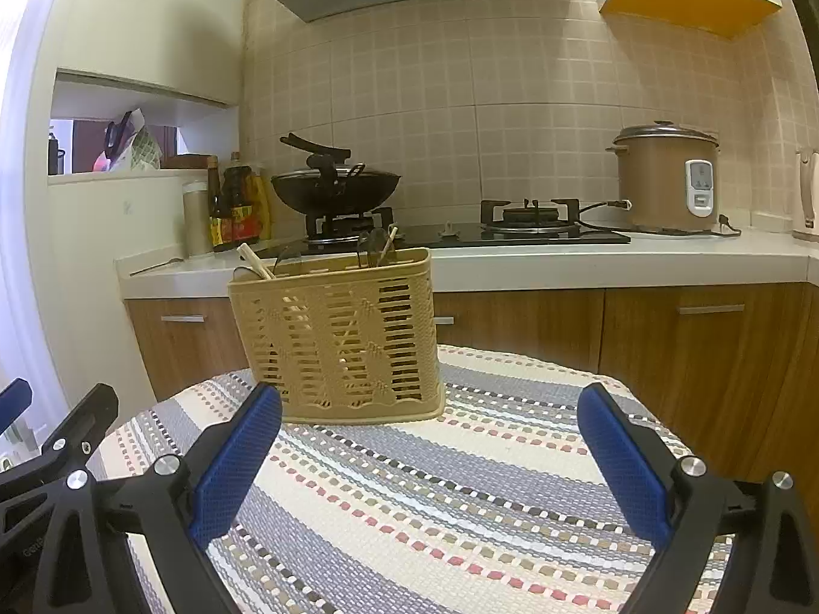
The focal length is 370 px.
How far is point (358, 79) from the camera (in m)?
1.03
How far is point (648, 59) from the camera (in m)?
0.87
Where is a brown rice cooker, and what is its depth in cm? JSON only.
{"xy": [666, 164], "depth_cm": 66.1}
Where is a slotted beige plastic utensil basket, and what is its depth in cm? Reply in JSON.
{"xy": [345, 341], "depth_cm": 31.0}
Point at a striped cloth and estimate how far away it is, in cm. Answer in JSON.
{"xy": [469, 542], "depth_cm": 19.0}
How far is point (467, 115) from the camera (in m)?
1.02
